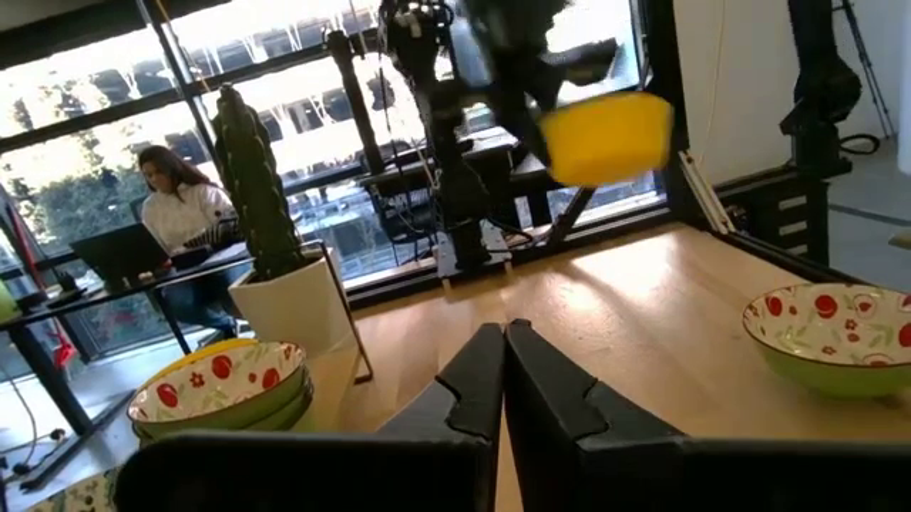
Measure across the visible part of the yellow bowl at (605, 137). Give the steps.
Physical size: about 7.9 cm
Edge pixels: (599, 95), (621, 180)
Apparent size = sqrt((621 - 599)^2 + (180 - 95)^2) = 88 px
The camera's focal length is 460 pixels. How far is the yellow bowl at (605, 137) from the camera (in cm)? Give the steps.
Depth = focal length * physical size / apparent size = 460 * 7.9 / 88 = 41.3 cm
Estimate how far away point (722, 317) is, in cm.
48.4
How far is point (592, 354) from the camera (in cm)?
48.2
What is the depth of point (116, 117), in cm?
306.7
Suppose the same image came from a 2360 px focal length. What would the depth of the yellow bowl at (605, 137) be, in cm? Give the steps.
Depth = focal length * physical size / apparent size = 2360 * 7.9 / 88 = 211.9 cm
